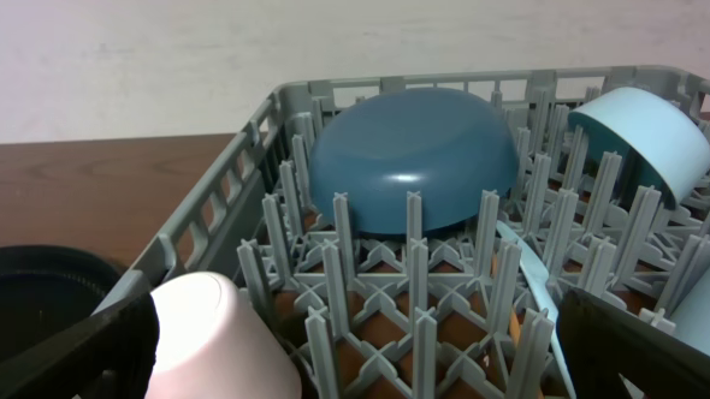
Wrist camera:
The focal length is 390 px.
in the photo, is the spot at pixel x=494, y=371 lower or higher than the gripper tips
Lower.
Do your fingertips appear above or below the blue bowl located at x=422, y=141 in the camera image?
Below.
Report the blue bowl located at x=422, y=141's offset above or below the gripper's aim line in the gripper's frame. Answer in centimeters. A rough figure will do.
Down by 3 centimetres.
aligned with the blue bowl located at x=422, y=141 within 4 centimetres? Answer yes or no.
No.
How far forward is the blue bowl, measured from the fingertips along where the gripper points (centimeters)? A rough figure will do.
23 centimetres.
